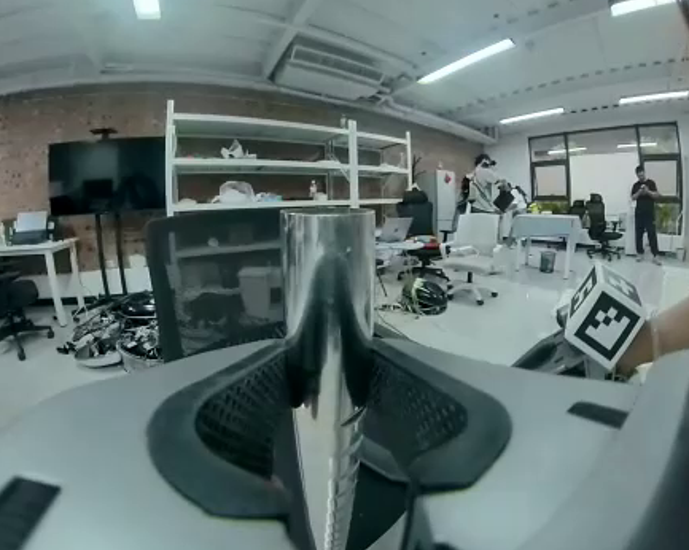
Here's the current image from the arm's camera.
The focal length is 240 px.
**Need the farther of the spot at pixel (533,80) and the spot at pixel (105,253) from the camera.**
the spot at pixel (533,80)

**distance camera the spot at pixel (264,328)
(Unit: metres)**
0.66 m

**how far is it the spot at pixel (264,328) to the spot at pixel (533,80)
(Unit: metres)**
5.12 m

